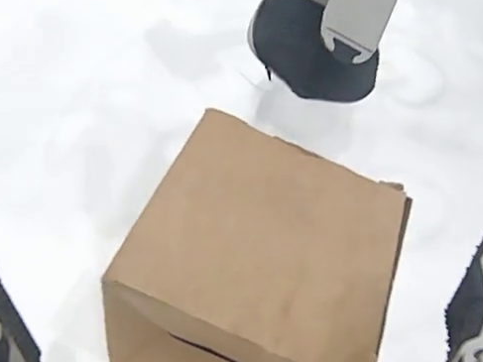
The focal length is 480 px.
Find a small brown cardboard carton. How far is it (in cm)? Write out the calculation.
Location: (245, 296)
Edges: (133, 228), (382, 331)
Size in pixels = √((382 - 133)² + (331 - 228)²) = 269 px
Physical size ≈ 8.0 cm
Distance from the camera = focal length × physical size / size in pixels = 480 × 8.0 / 269 = 14.3 cm
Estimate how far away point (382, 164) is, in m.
0.295
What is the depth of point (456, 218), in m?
0.283
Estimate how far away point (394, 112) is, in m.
0.327
